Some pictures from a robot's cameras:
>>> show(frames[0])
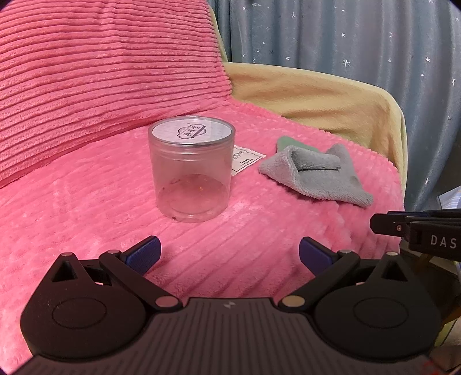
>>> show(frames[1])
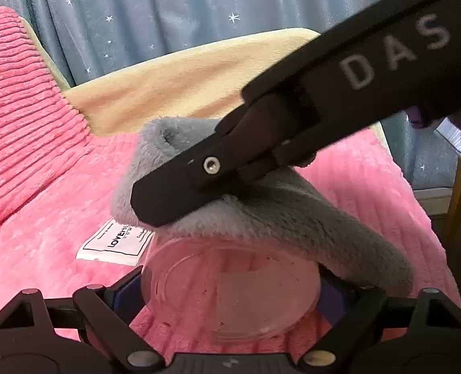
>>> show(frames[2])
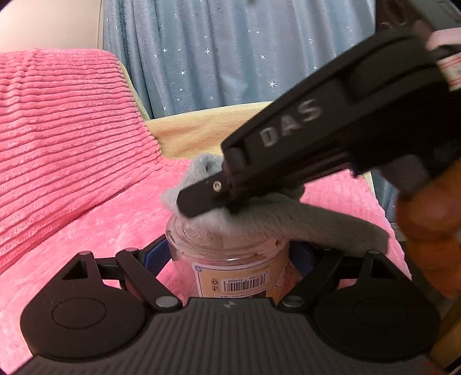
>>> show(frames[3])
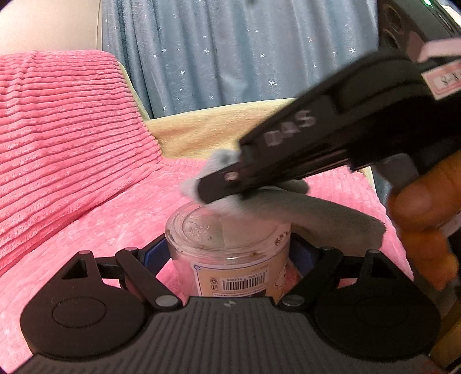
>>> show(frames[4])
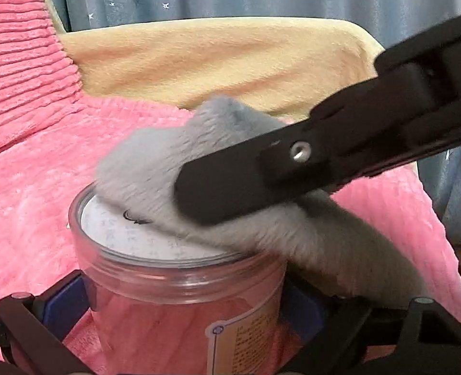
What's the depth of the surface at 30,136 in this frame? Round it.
46 cm

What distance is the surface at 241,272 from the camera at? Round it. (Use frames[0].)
17 cm

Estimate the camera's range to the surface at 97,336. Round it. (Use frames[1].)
7 cm

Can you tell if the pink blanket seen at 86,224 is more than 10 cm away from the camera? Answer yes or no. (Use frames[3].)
yes

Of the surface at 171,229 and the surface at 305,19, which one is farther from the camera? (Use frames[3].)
the surface at 305,19

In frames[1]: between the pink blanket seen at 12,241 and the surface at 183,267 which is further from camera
the pink blanket seen at 12,241

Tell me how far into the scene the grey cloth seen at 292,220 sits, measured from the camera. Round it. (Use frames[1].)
11 cm

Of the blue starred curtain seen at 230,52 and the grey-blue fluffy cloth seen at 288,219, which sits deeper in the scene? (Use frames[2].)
the blue starred curtain

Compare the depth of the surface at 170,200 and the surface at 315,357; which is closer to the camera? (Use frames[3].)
the surface at 315,357

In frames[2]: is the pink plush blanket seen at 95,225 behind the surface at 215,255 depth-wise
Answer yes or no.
yes

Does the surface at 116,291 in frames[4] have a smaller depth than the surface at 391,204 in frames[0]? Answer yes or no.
yes

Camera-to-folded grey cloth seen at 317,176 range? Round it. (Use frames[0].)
26 cm

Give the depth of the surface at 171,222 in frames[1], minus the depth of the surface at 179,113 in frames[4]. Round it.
-45 cm

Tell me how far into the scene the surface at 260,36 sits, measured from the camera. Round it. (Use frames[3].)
57 cm

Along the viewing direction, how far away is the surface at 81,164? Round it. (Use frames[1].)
51 cm

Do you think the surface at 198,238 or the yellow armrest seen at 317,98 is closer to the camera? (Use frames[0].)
the surface at 198,238

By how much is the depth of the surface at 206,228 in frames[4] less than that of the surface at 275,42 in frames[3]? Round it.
47 cm

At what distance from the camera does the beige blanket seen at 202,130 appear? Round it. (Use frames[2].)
58 cm

